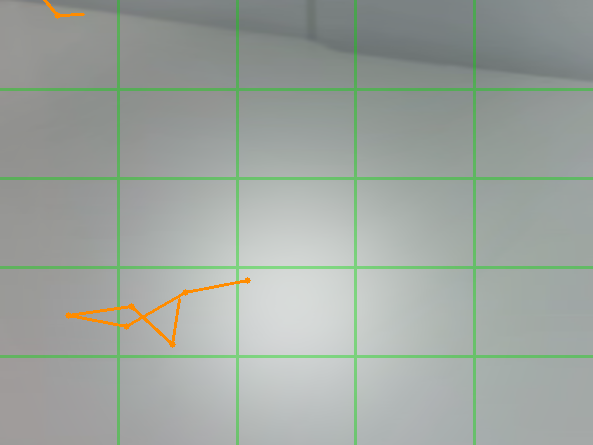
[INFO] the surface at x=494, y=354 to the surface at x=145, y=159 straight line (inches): 13
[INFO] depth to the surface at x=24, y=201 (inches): 25
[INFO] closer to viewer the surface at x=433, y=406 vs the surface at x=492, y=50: surface at x=433, y=406
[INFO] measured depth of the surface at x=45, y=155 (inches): 28
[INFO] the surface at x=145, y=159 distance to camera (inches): 27
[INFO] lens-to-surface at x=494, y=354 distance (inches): 18
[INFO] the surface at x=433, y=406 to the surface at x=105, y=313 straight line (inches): 7
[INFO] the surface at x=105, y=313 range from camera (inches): 20
